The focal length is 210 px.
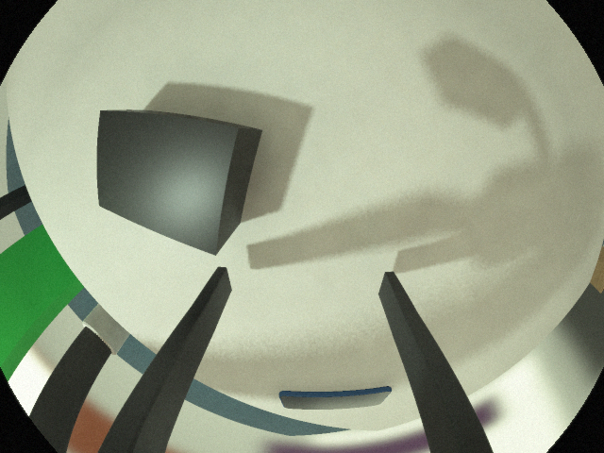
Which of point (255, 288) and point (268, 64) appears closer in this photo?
point (268, 64)

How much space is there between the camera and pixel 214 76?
0.077 metres

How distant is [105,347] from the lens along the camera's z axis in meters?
0.198

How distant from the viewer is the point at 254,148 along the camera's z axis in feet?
0.284

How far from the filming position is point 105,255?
0.132 meters

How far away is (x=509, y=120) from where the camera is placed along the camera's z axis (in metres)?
0.070

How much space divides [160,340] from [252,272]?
0.606 ft

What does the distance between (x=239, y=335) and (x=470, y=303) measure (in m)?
0.204

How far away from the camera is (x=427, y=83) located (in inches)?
2.83

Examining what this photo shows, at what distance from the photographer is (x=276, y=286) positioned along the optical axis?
0.127 m

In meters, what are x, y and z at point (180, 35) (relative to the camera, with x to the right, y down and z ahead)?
(-0.066, -0.104, 0.064)

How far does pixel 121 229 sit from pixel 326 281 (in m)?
0.158

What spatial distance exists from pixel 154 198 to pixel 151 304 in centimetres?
14.3

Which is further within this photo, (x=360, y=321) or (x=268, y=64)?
(x=360, y=321)

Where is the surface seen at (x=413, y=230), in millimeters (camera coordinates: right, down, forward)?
(63, 2, 105)

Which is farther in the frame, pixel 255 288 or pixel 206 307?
pixel 255 288

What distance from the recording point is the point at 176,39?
0.213 ft
